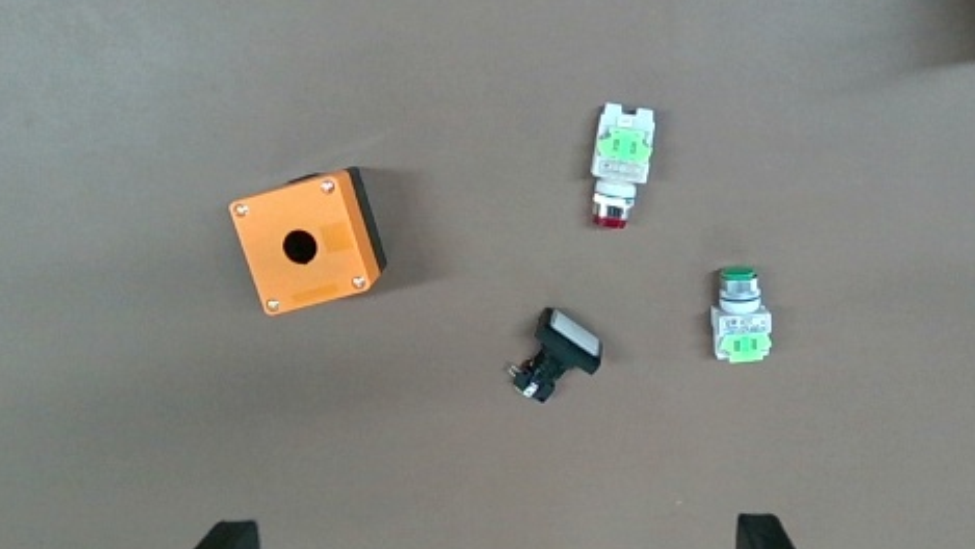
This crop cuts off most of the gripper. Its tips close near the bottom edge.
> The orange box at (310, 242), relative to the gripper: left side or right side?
left
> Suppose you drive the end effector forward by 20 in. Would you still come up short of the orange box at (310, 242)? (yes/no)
no
